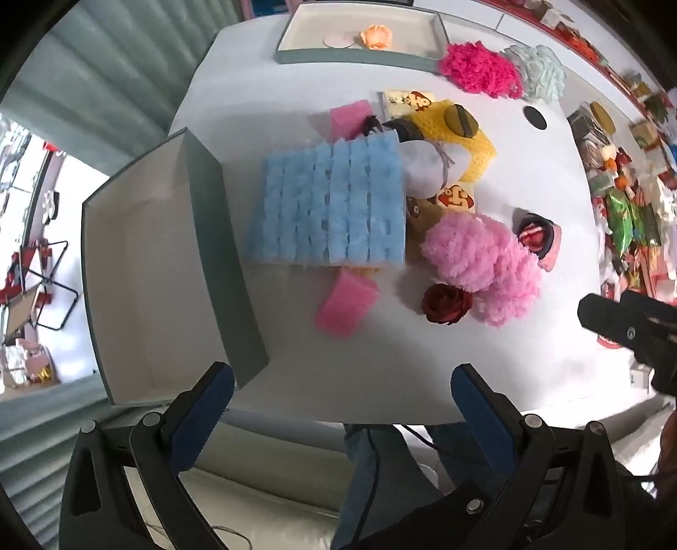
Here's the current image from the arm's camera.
> How wide does the hand have to open to take the pink sponge @ x=353, y=295?
4.1 cm
> Distance from the yellow knit @ x=428, y=119 to the pink sponge @ x=353, y=295?
23.6 cm
> Please tell me the depth of the pink sponge @ x=353, y=295 as seen from the camera.
25.1 cm
> i need the depth for the yellow knit
26.0 cm
